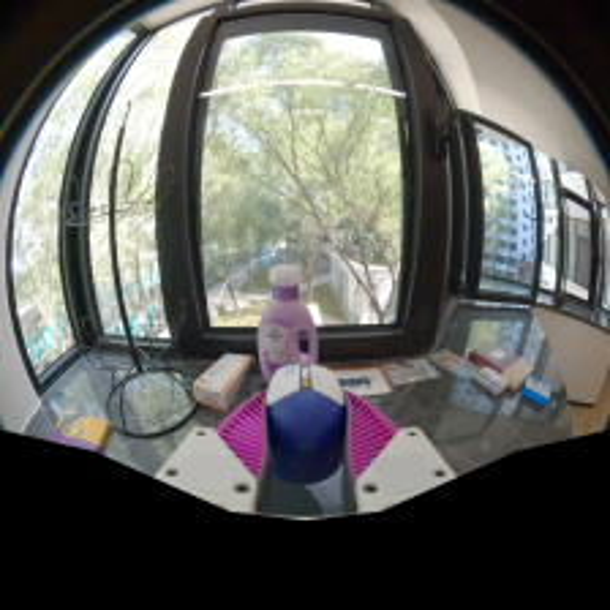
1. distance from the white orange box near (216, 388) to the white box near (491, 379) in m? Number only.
0.658
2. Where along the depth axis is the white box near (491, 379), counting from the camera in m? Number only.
0.445
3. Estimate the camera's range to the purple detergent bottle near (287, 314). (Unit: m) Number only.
0.461
